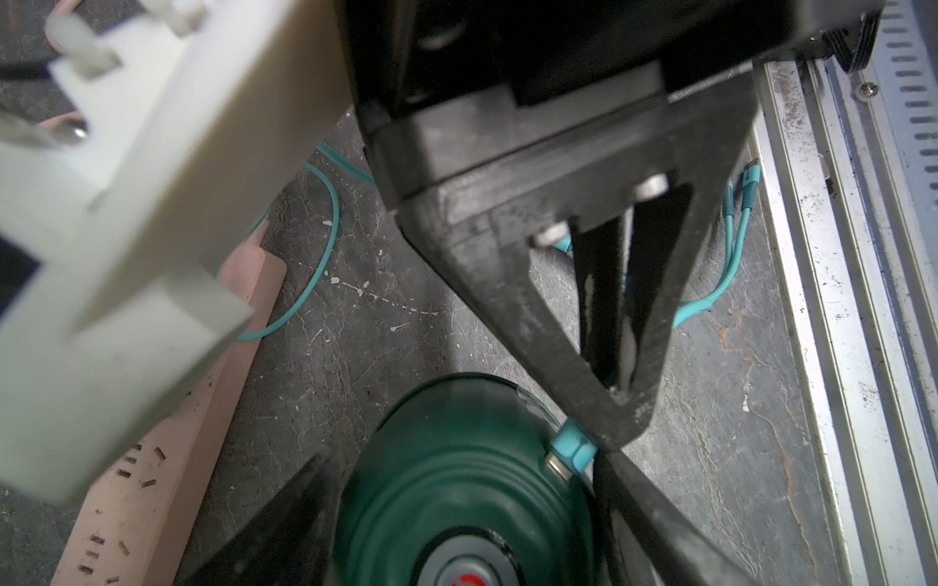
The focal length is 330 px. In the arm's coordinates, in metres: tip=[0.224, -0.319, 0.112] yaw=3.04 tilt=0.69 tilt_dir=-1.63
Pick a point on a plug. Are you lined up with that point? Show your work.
Plug: pixel (571, 449)
Going straight down, the gripper lands at: (467, 465)
Gap right in the image ~ 0.026 m
Gap up in the image ~ 0.008 m
Image right, in the arm's axes = (cos(yaw), sin(yaw)) = (cos(3.04), sin(3.04)) = (-0.995, 0.101)
Image up, in the arm's axes = (-sin(yaw), cos(yaw)) = (-0.101, -0.995)
Move = gap right * image right + gap up * image up = 0.026 * (-0.995, 0.101) + 0.008 * (-0.101, -0.995) = (-0.027, -0.005) m
Target = tip + move = (0.224, -0.319) + (-0.027, -0.005) = (0.197, -0.324) m
Length of the move = sqrt((-0.027)**2 + (-0.005)**2) = 0.027 m
Lined up (within 0.02 m)? 0.027 >= 0.02, so no
